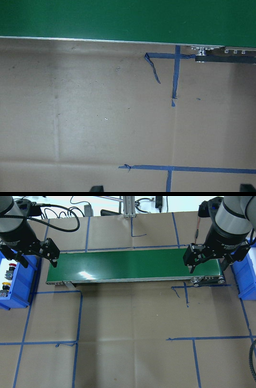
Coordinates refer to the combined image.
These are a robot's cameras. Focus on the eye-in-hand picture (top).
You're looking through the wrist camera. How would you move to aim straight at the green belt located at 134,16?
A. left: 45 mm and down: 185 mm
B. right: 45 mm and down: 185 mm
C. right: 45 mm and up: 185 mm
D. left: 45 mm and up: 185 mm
D

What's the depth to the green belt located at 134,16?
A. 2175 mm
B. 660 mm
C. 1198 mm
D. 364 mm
D

